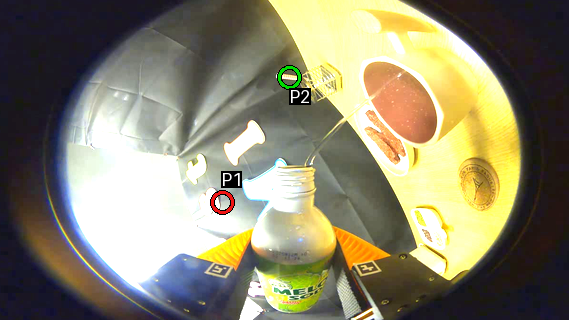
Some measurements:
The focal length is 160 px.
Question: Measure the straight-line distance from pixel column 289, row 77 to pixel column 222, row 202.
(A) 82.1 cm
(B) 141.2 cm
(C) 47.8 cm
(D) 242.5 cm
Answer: (A) 82.1 cm

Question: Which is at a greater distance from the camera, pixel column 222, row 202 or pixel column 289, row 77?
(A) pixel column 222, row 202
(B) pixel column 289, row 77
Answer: (A) pixel column 222, row 202

